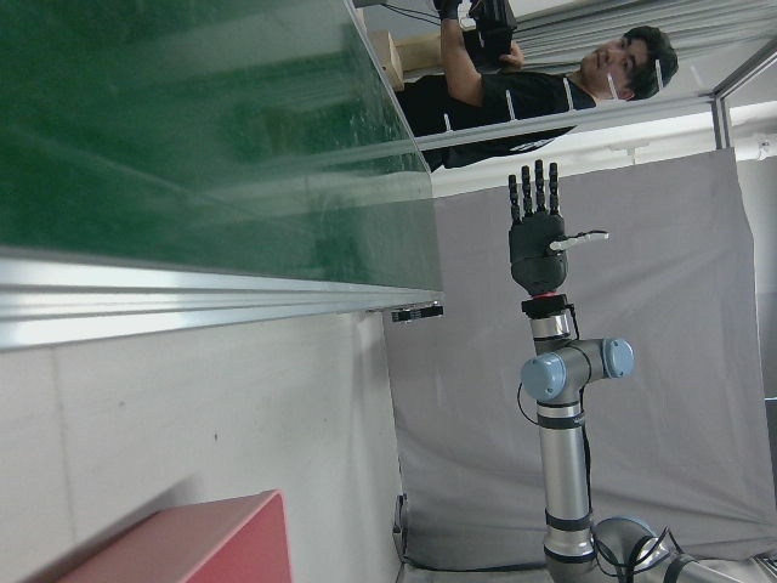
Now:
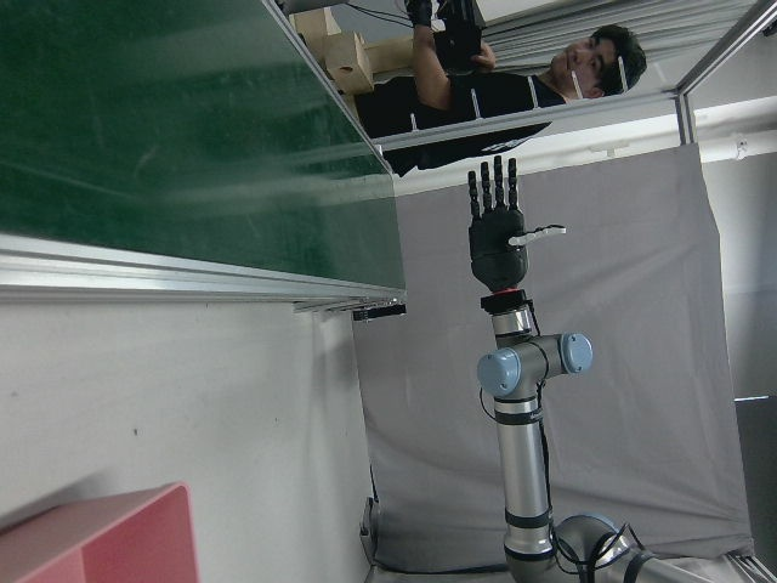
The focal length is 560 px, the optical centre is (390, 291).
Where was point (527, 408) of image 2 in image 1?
[570, 413]
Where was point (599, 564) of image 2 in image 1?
[639, 567]
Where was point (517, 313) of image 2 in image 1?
[557, 317]
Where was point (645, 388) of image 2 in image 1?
[676, 391]
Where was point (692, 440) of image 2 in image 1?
[722, 443]
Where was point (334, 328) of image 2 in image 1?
[369, 327]
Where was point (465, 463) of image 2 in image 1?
[495, 462]
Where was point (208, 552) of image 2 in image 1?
hidden
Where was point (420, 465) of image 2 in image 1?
[450, 464]
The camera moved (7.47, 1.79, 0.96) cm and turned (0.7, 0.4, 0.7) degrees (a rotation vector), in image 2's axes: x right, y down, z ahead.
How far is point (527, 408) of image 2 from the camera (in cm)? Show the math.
Same point in image 1: (570, 413)
Lens distortion: small
Without the rotation = (570, 413) rotated by (-0.7, -0.4, -0.7) degrees = (568, 418)
Disparity in x = 568 - 527 = 41 px
Pixels from centre = 568 - 390 = 178 px
Depth = (focal length · move right - pixels from centre · move ahead) / disparity = (560 · 7.47 - 178 · 0.96) / 41 = (4183.2 - 170.88) / 41 = 4012.32 / 41 = 97.9 cm
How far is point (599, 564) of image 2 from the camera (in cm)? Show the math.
Same point in image 1: (639, 567)
Lens distortion: small
Without the rotation = (639, 567) rotated by (-0.7, -0.4, -0.7) degrees = (639, 572)
Disparity in x = 639 - 599 = 40 px
Pixels from centre = 639 - 390 = 249 px
Depth = (focal length · move right - pixels from centre · move ahead) / disparity = (560 · 7.47 - 249 · 0.96) / 40 = (4183.2 - 239.04) / 40 = 3944.16 / 40 = 98.6 cm
